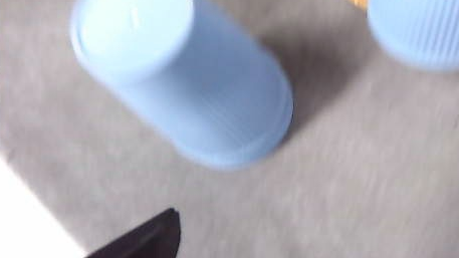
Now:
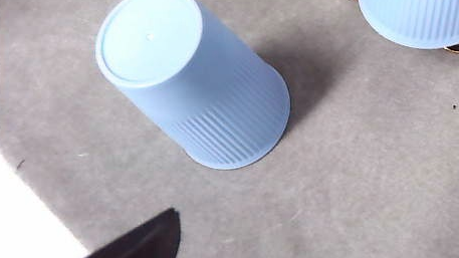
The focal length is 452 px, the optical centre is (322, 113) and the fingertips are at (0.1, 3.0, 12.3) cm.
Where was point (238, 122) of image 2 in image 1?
[235, 123]
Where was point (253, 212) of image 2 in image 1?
[248, 216]
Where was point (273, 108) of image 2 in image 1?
[273, 111]
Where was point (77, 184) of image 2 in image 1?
[69, 178]
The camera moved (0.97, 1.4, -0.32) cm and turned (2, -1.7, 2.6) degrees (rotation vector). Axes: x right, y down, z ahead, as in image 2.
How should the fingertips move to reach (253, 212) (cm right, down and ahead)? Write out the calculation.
In image 1: (248, 216)
Lens distortion: small
With the camera's turn undone = (248, 216) rotated by (-2, 1.7, -2.6) degrees = (266, 235)
Disparity in y = 235 - 212 = 23 px
Pixels from centre = 235 - 113 = 122 px
Depth = (focal length * move down - pixels from centre * move ahead) / disparity = (452 * 1.4 - 122 * (-0.32)) / 23 = (632.8 - (-39.04)) / 23 = 671.84 / 23 = 29.2 cm
Right of the camera = (x - centre x) * depth / focal length = (253 - 322) * 29.2 / 452 = -4.5 cm
Down from the camera = (y - centre y) * depth / focal length = (212 - 113) * 29.2 / 452 = 6.4 cm
From the fingertips = (right, down, depth) - fingertips = (-4.5, 6.4, 29.2) - (0.1, 3.0, 12.3) = (-4.6, 3.4, 16.9) cm
Between the fingers? no
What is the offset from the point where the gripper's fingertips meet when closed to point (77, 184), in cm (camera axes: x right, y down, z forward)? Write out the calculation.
In image 1: (69, 178)
Lens distortion: small
With the camera's turn undone = (69, 178) rotated by (-2, 1.7, -2.6) degrees = (88, 204)
Disparity in y = 204 - 184 = 20 px
Pixels from centre = 204 - 113 = 91 px
Depth = (focal length * move down - pixels from centre * move ahead) / disparity = (452 * 1.4 - 91 * (-0.32)) / 20 = (632.8 - (-29.12)) / 20 = 661.92 / 20 = 33.1 cm
Right of the camera = (x - centre x) * depth / focal length = (77 - 322) * 33.1 / 452 = -17.9 cm
Down from the camera = (y - centre y) * depth / focal length = (184 - 113) * 33.1 / 452 = 5.2 cm
From the fingertips = (right, down, depth) - fingertips = (-17.9, 5.2, 33.1) - (0.1, 3.0, 12.3) = (-18.0, 2.2, 20.8) cm
Between the fingers? no
